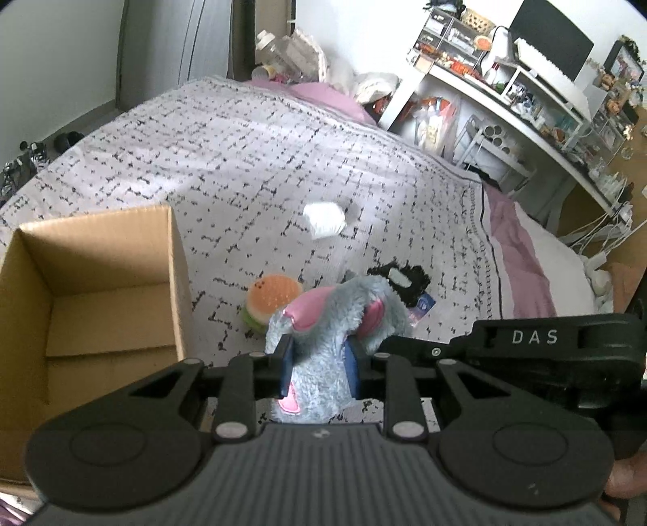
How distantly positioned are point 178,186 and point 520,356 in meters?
0.394

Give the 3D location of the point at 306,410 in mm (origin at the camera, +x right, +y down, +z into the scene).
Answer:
(-7, 74, 145)

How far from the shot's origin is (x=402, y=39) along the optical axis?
82.4 centimetres

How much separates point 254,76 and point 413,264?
30.18 inches

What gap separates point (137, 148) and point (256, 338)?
14.07 inches

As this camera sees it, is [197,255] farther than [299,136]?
No

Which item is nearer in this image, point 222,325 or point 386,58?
point 222,325

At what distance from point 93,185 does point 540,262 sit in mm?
858

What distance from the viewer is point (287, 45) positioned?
723 millimetres

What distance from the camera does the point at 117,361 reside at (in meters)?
0.203

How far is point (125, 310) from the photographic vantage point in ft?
0.758

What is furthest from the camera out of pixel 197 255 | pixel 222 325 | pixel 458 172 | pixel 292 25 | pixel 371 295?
pixel 292 25

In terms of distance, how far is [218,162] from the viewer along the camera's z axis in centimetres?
40.8

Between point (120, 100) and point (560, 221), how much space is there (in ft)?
7.643

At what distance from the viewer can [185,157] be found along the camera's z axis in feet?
1.301

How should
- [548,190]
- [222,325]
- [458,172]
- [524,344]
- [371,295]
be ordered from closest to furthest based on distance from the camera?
1. [524,344]
2. [371,295]
3. [222,325]
4. [458,172]
5. [548,190]

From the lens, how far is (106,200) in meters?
0.307

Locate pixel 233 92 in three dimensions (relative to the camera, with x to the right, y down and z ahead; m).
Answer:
(-0.196, -0.402, 0.578)

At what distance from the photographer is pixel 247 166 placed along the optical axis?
42.3 centimetres

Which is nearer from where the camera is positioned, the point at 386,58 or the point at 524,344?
the point at 524,344

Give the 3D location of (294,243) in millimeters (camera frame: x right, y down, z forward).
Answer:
(-28, -29, 343)

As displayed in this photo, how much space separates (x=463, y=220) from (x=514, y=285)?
16.5 centimetres

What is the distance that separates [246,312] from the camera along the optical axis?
249 mm
